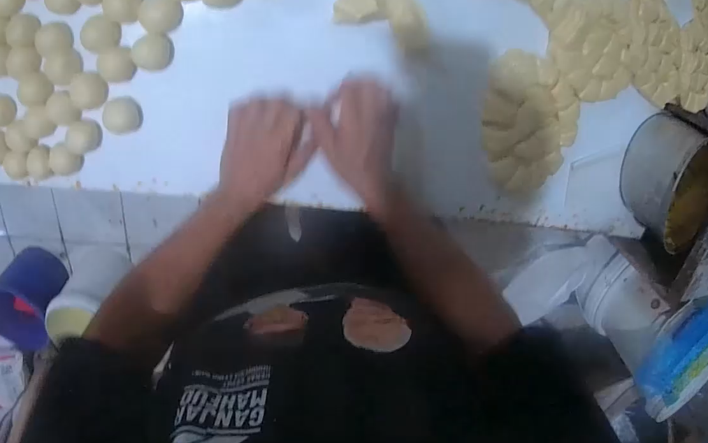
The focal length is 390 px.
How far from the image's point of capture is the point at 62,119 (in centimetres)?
38.4

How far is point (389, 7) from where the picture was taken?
40.4 cm

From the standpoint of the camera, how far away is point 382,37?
42.7 cm

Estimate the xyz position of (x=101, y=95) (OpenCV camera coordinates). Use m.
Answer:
(-0.302, -0.157, 0.387)

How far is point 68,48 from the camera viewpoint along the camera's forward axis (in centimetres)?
33.3

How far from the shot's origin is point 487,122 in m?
0.508

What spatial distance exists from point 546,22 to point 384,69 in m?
0.249

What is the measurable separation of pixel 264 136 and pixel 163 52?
0.516 ft

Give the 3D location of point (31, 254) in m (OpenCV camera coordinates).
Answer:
(-1.359, 0.146, 1.246)

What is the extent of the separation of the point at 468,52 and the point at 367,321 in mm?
356

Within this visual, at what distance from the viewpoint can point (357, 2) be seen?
15.20 inches

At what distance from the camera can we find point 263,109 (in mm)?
410

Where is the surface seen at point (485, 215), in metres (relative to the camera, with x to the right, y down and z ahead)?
(0.210, -0.009, 0.602)

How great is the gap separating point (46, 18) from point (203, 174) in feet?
0.980

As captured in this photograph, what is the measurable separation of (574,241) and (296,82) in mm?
908

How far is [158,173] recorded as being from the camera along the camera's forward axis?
1.508 feet

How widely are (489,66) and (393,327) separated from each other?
1.190 ft

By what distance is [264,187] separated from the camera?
1.430ft
